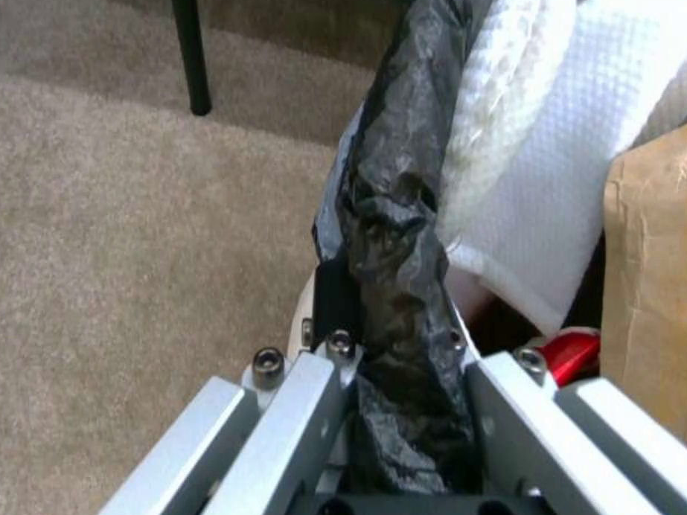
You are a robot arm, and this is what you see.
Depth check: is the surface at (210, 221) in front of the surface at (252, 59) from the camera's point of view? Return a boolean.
True
